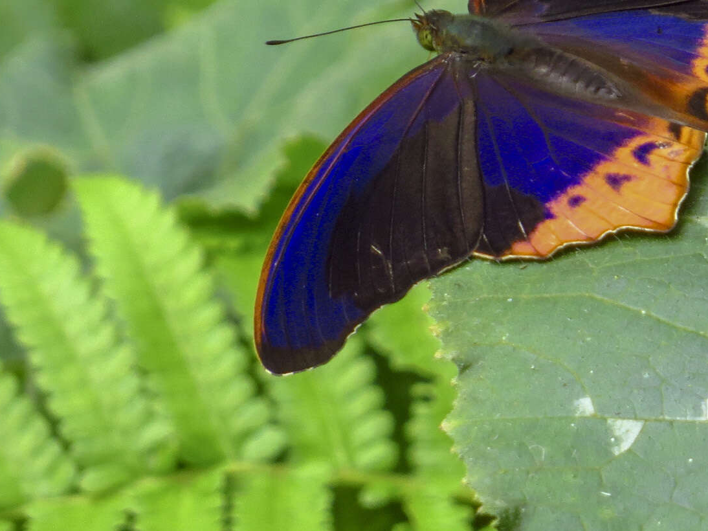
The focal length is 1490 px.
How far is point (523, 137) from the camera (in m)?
0.175
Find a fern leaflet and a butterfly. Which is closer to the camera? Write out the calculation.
Fern leaflet: at (173, 317), depth ≈ 19.7 cm
Butterfly: at (518, 129), depth ≈ 17.6 cm
Comparison: 17.6 < 19.7
Closer to the camera: butterfly
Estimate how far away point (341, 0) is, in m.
0.261
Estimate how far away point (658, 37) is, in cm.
17.6
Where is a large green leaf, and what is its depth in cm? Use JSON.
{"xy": [167, 108], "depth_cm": 25.5}
